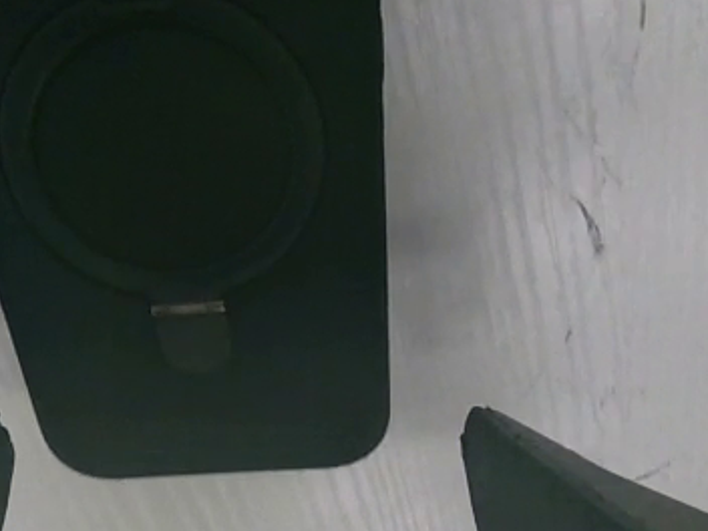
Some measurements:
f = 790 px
Question: distance from camera to the spot at 529,417?
Answer: 7.1 inches.

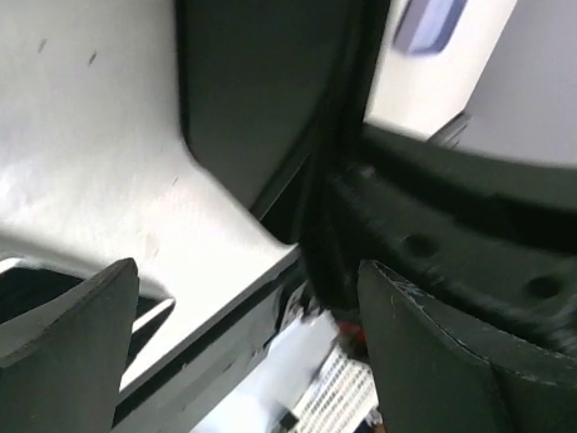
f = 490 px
Question: distance from camera to the spot at 57,79?
Answer: 5.5 inches.

